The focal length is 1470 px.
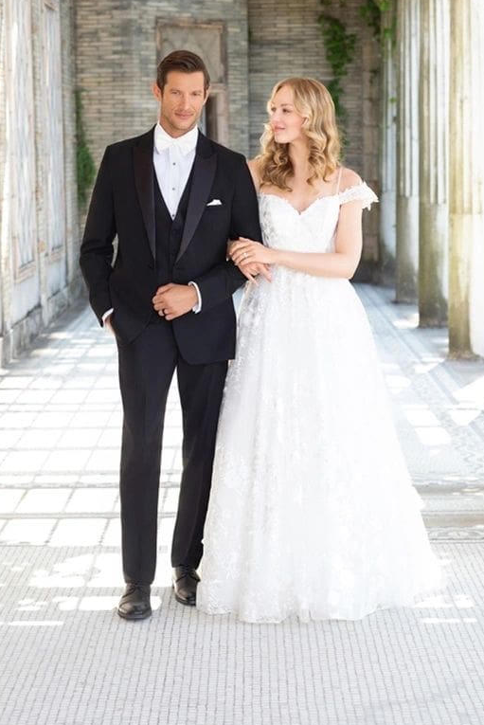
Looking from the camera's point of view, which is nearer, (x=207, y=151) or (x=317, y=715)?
(x=317, y=715)

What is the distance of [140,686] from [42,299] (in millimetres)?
12036

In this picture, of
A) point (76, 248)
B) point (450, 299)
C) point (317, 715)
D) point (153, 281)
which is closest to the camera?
point (317, 715)

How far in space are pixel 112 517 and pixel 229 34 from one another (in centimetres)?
1531

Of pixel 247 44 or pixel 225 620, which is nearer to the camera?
pixel 225 620

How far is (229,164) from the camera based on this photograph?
5.37m

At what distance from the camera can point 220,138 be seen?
21915 millimetres

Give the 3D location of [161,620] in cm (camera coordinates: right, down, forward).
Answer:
(-30, 96, 549)

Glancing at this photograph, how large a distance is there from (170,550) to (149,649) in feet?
4.73

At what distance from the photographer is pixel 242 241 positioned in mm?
5335

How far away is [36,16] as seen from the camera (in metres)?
16.6

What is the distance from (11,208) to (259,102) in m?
8.73

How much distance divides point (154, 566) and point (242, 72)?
1700 centimetres

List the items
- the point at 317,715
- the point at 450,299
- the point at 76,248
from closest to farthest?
1. the point at 317,715
2. the point at 450,299
3. the point at 76,248

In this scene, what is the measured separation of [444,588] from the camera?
587cm

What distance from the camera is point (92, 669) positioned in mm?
4960

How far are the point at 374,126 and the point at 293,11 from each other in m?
2.14

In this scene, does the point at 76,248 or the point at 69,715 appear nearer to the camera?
the point at 69,715

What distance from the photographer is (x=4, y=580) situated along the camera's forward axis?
614 centimetres

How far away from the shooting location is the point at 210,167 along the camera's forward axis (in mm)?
5323

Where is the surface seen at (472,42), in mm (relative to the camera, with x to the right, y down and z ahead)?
(2072, -2883, 13257)

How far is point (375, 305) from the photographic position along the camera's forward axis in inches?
736

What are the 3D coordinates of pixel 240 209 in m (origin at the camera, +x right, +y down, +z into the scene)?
(-0.01, -0.56, 5.41)
